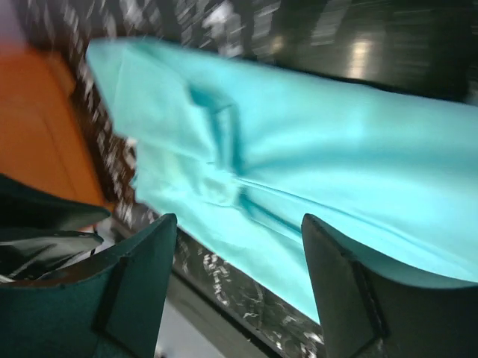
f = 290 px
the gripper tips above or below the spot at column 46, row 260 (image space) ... above
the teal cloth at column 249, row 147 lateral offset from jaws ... 0.9 cm right
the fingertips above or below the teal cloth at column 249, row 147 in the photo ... below
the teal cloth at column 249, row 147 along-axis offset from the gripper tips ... 10.3 cm
